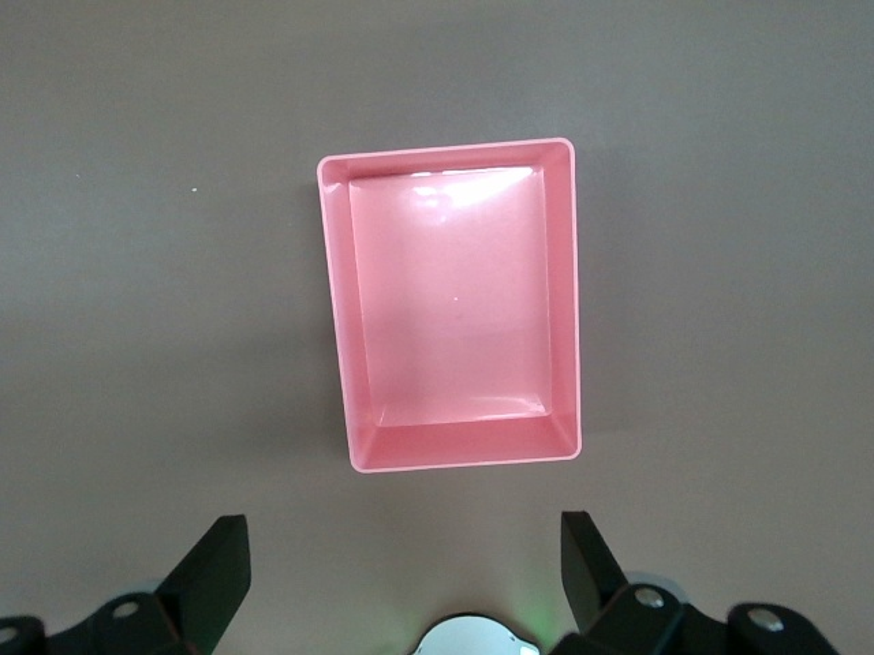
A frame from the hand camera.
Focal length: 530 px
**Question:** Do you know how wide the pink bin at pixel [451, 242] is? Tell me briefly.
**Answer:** 0.244 m or so.

